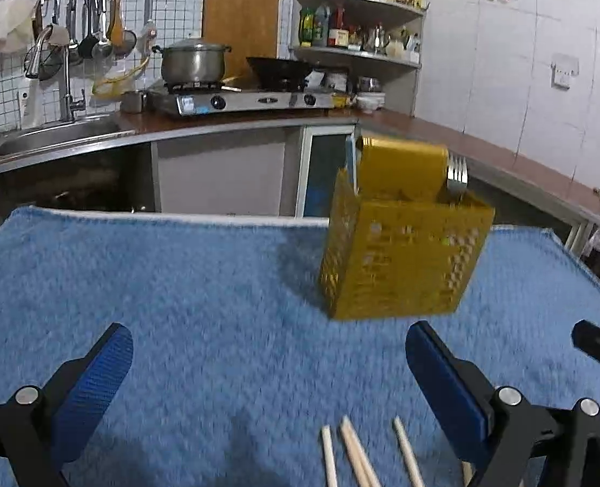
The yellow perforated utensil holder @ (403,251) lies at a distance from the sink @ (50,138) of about 1.112 m.
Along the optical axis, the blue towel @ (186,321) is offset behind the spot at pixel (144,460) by 0.122 m.
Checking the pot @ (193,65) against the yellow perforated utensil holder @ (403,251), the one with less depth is the yellow perforated utensil holder.
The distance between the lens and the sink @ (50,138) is 0.833 m.
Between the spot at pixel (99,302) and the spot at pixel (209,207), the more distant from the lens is the spot at pixel (209,207).
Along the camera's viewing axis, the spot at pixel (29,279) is 0.289 m out.
